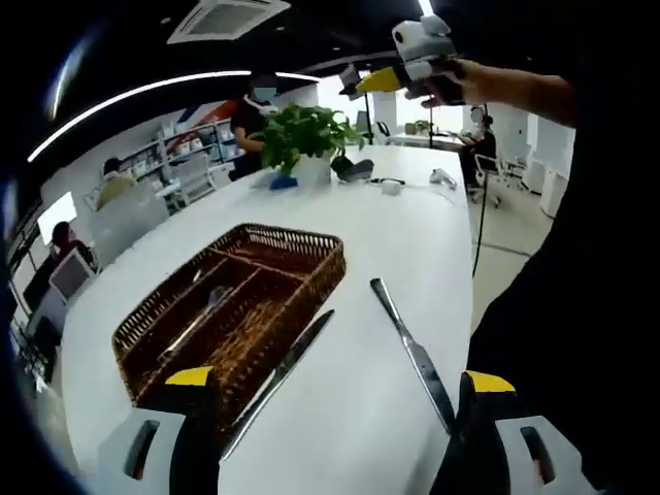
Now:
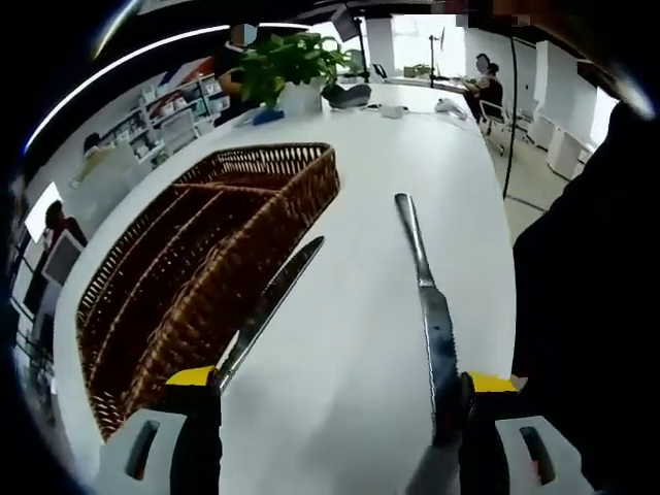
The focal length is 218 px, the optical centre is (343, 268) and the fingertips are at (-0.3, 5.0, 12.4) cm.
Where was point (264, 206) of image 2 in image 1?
[296, 291]
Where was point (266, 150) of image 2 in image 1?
[289, 232]
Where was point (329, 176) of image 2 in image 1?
[338, 264]
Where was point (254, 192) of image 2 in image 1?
[286, 275]
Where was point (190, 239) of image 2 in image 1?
[234, 302]
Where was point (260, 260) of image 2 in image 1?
[292, 325]
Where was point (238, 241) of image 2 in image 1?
[282, 314]
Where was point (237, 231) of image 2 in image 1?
[279, 305]
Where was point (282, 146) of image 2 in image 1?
[302, 233]
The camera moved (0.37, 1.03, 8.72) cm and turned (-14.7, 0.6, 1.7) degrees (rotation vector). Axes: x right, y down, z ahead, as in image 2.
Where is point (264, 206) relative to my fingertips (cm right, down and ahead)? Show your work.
In image 1: (296, 291)
Lens distortion: too large to triangulate
Depth ≈ 14.4 cm
Right of the camera ≈ -5.6 cm
Down from the camera ≈ -4.4 cm
From the fingertips = (right, down, depth) − fingertips = (-5.6, -4.4, 14.4) − (-0.3, 5.0, 12.4) = (-5.3, -9.4, 2.0) cm
Between the fingers? no
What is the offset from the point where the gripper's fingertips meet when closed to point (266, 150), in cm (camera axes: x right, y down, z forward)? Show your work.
In image 1: (289, 232)
Lens distortion: too large to triangulate
Depth ≈ 24.5 cm
Right of the camera ≈ -10.2 cm
Down from the camera ≈ -15.7 cm
From the fingertips = (right, down, depth) − fingertips = (-10.2, -15.7, 24.5) − (-0.3, 5.0, 12.4) = (-9.9, -20.7, 12.1) cm
Between the fingers? no
